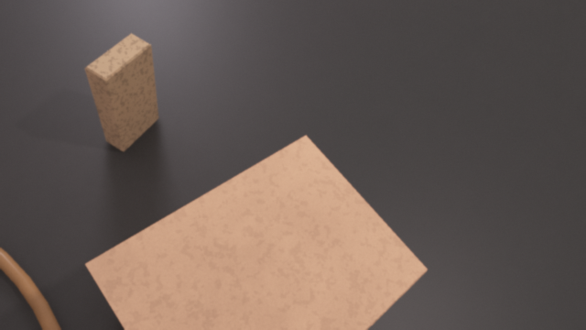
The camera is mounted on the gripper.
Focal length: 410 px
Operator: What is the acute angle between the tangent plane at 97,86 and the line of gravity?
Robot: approximately 0°
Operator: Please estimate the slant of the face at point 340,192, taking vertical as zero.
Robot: approximately 90°
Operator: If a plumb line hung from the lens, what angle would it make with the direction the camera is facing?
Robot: approximately 34°
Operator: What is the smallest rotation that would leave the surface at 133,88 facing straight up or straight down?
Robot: approximately 90°
